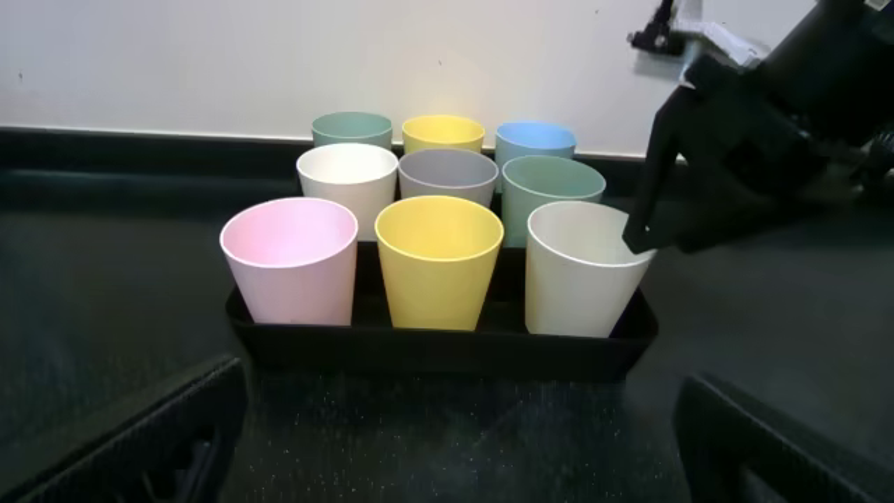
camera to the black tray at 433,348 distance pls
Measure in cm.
27.9 cm

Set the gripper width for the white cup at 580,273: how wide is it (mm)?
70 mm

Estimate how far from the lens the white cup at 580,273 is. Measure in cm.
26.6 cm

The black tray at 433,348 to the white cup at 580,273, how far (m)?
0.099 m

